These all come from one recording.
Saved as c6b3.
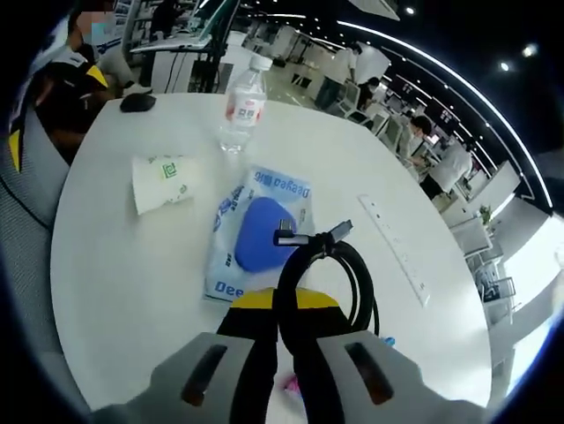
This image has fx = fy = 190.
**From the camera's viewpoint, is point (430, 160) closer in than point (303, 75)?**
Yes.

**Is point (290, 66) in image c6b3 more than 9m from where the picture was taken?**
No.

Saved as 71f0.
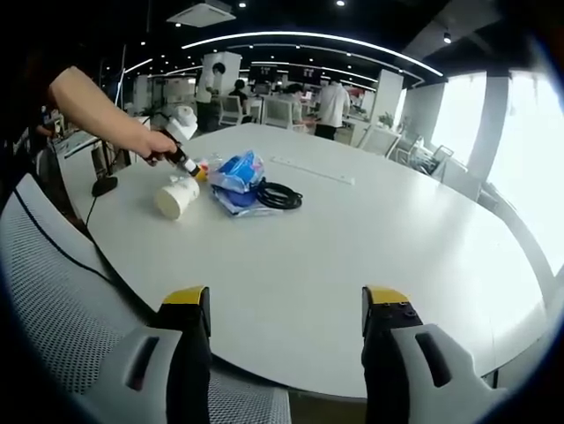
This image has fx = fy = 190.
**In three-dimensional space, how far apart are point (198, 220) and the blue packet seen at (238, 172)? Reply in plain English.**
0.15m

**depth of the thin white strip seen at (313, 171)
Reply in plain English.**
Somewhere near 0.62m.

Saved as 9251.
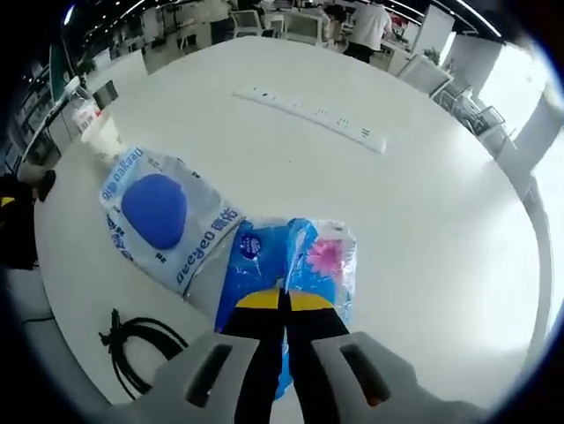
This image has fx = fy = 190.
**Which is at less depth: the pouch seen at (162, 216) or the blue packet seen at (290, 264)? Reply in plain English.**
The blue packet, by the look of it.

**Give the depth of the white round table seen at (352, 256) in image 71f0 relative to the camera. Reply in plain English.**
Approximately 0.32m.

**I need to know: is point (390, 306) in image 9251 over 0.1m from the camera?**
Yes.

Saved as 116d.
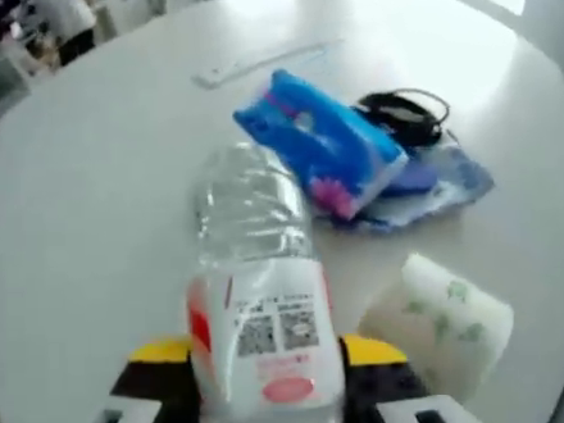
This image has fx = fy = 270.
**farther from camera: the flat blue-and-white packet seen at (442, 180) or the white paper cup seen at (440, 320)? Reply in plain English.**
The flat blue-and-white packet is farther.

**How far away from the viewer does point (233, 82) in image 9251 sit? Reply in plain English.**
Roughly 0.33m.

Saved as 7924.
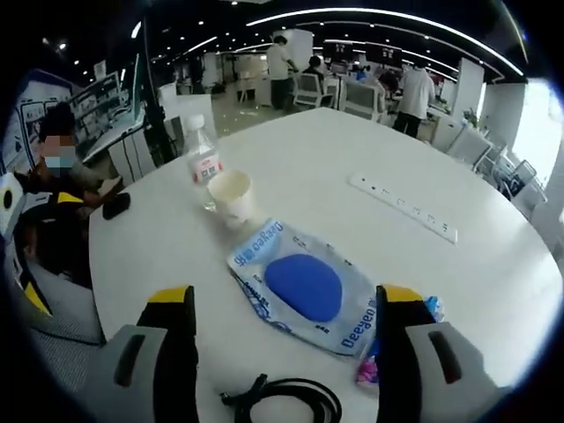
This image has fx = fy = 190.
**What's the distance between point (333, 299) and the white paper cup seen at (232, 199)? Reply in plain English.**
roughly 0.19m

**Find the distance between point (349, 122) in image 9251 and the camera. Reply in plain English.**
Looks like 0.29m.

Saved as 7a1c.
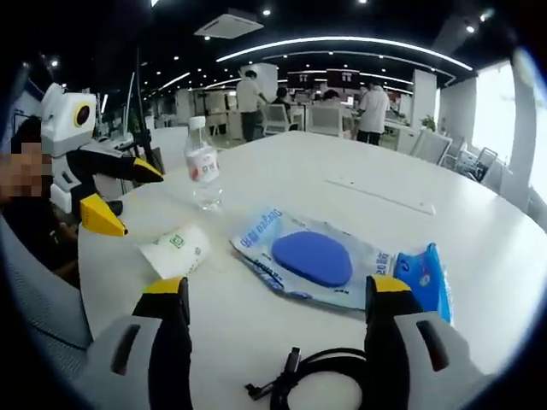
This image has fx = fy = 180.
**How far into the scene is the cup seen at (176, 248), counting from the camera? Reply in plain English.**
Close to 0.18m.

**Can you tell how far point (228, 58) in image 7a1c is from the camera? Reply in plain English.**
Maybe 4.01m.

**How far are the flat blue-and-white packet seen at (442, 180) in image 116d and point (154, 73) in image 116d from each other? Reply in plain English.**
Approximately 0.45m.

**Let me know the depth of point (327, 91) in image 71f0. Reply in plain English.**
Maybe 2.28m.

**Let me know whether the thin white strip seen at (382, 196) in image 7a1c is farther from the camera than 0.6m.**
No.

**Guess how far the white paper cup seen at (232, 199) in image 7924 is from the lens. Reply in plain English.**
0.25m, roughly.

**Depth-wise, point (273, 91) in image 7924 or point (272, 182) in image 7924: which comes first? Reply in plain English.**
That's point (272, 182) in image 7924.

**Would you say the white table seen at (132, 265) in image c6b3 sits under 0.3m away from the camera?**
Yes.

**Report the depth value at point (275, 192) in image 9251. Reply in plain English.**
0.21m.

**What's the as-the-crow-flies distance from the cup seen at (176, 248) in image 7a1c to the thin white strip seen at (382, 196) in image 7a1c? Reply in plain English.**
My estimate is 0.42m.

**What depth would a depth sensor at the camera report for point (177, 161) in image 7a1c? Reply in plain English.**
Maybe 1.80m.

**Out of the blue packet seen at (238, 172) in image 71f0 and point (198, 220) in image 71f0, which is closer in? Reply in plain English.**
Going with point (198, 220) in image 71f0.

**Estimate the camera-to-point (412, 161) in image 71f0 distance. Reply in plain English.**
It's 2.20m away.

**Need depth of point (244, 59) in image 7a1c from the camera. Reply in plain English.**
4.19m or so.

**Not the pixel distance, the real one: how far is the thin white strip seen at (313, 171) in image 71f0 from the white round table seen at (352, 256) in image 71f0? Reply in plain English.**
I'd say 0.36m.

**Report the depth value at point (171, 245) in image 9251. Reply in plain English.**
Around 0.16m.

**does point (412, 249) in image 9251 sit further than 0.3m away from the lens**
No.

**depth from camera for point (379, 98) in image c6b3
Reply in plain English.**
It's about 2.22m away.

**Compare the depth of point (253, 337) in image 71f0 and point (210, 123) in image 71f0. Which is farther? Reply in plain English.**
Point (210, 123) in image 71f0, it's more distant.

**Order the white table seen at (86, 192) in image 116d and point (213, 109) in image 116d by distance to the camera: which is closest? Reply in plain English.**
the white table seen at (86, 192) in image 116d

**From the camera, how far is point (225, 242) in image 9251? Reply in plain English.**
Approximately 0.16m.

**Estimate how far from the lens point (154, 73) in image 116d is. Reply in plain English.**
The camera is 0.39m from point (154, 73) in image 116d.

